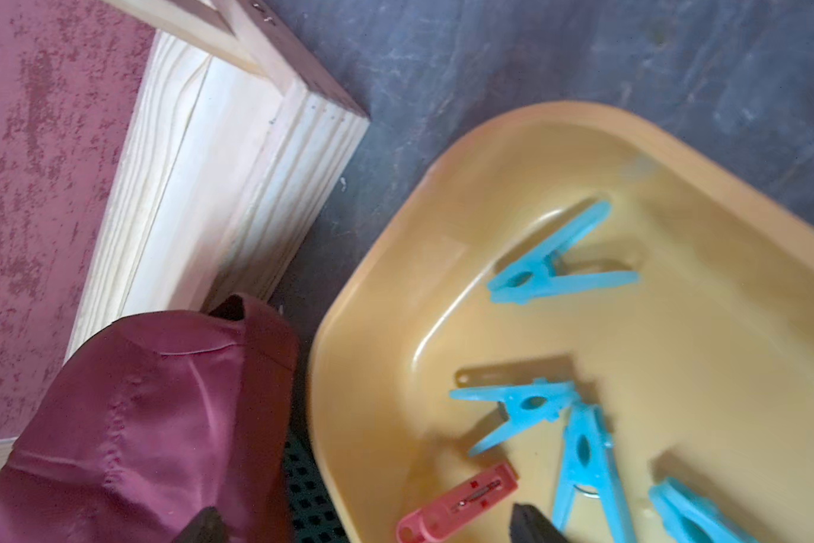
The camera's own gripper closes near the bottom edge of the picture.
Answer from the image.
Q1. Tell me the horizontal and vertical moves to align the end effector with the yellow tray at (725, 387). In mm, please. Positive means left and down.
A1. -121, -4

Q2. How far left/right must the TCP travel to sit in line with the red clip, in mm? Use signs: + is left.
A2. -36

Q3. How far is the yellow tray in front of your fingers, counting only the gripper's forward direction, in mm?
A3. 47

